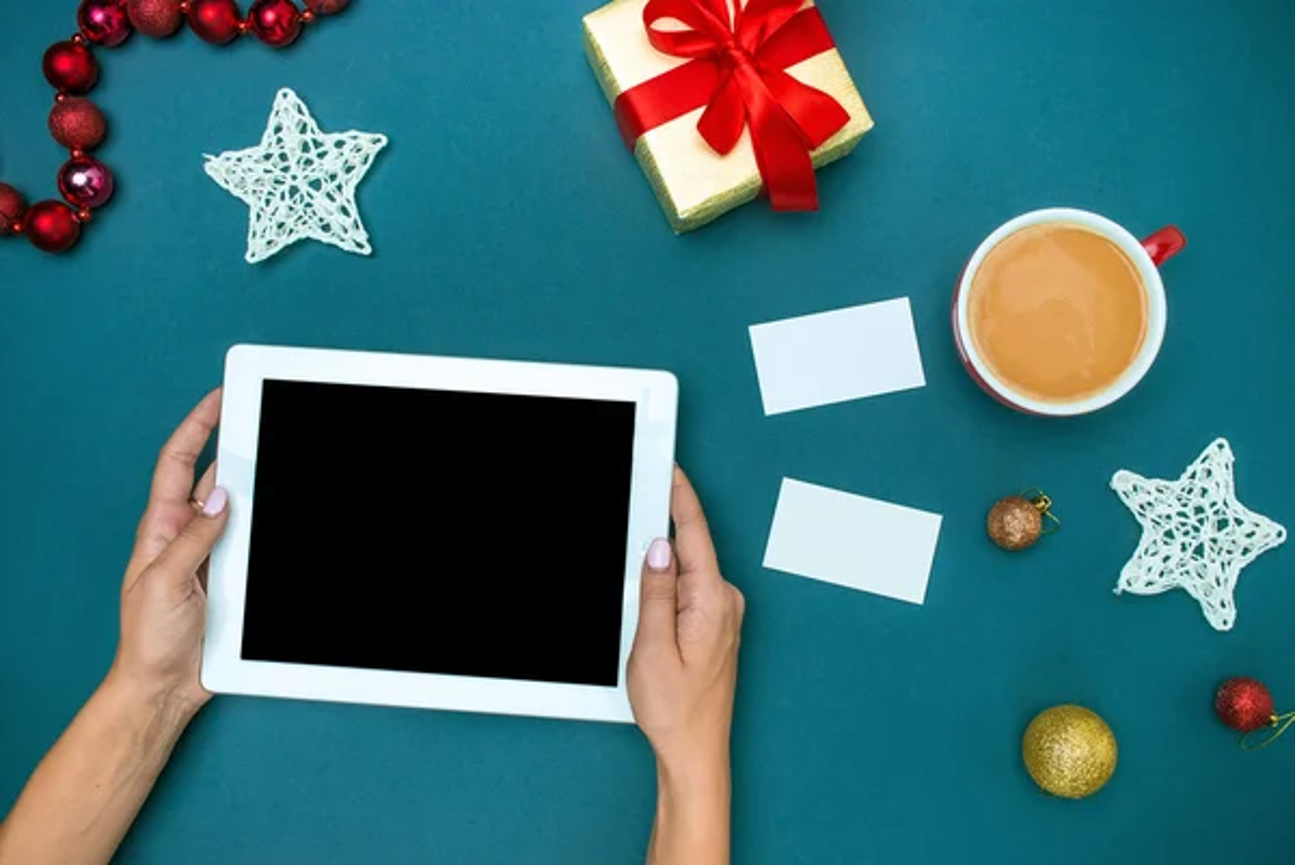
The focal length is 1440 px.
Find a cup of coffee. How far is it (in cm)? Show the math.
Position in the image: (1062, 311)
Edge pixels: (968, 367), (1186, 240)
Apparent size = √((1186 − 968)² + (367 − 240)²) = 252 px
True size ≈ 12.8 cm
Distance from the camera = focal length × true size ÷ apparent size = 1440 × 12.8 ÷ 252 = 73.1 cm
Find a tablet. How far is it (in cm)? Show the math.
Position in the image: (437, 531)
Edge pixels: (216, 548), (665, 518)
Apparent size = √((665 − 216)² + (548 − 518)²) = 450 px
True size ≈ 23.5 cm
Distance from the camera = focal length × true size ÷ apparent size = 1440 × 23.5 ÷ 450 = 75.2 cm
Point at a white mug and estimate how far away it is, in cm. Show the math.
Position in the image: (1149, 285)
Edge pixels: (972, 376), (1186, 238)
Apparent size = √((1186 − 972)² + (376 − 238)²) = 255 px
True size ≈ 12.8 cm
Distance from the camera = focal length × true size ÷ apparent size = 1440 × 12.8 ÷ 255 = 72.3 cm
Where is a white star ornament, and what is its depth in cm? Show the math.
Position in the image: (1194, 533)
Edge pixels: (1183, 473), (1216, 628)
Apparent size = √((1216 − 1183)² + (628 − 473)²) = 158 px
True size ≈ 8.6 cm
Distance from the camera = focal length × true size ÷ apparent size = 1440 × 8.6 ÷ 158 = 78.4 cm
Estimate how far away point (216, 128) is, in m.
0.794
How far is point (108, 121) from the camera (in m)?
0.795
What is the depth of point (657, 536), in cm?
74.7
